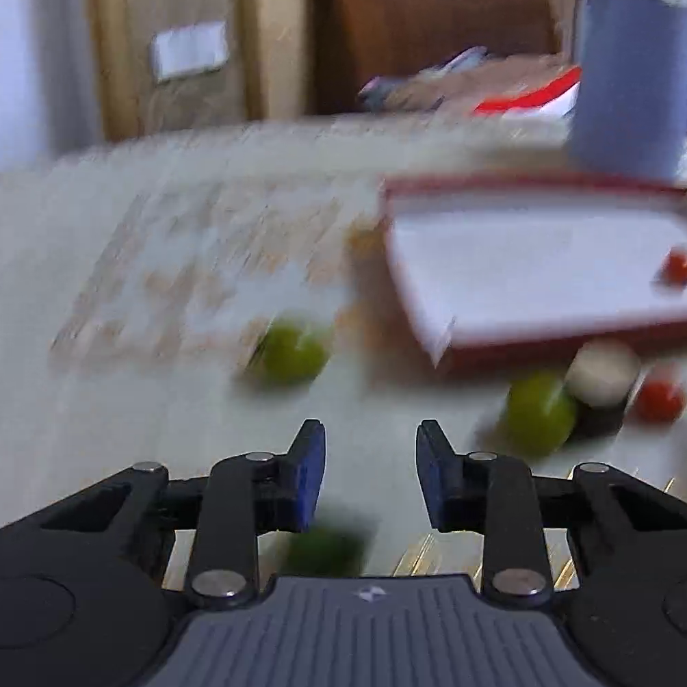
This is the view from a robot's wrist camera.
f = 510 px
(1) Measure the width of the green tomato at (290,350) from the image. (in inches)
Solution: 1.3in
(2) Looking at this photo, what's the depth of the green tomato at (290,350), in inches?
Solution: 9.8in
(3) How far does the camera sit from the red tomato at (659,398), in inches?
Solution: 8.9in
